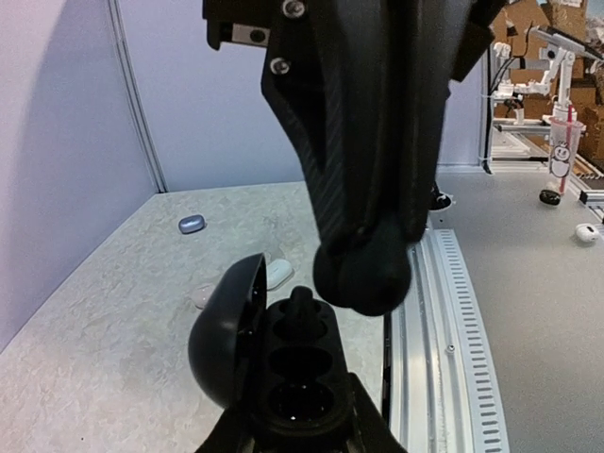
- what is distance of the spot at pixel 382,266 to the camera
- About 2.0 inches.
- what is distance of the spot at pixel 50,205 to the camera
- About 24.0 inches.
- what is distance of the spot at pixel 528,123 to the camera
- About 40.8 inches.
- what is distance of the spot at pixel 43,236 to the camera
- About 23.1 inches.
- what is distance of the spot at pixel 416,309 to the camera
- About 16.6 inches.
